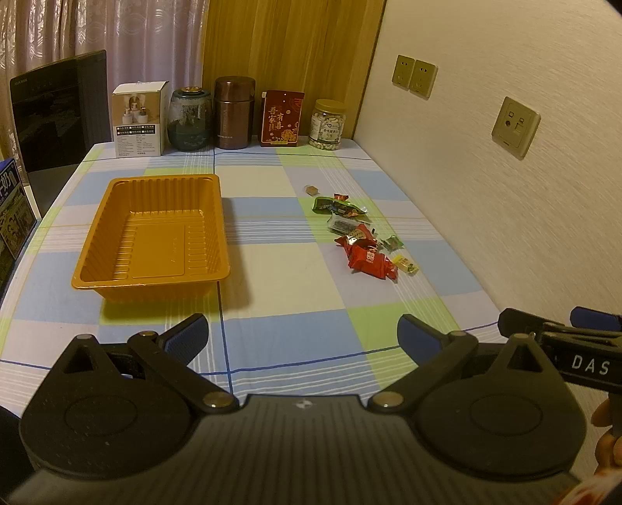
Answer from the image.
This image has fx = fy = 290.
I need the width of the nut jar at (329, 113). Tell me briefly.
That'd be about 3.8 in.

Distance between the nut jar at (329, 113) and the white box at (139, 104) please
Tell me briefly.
approx 20.4 in

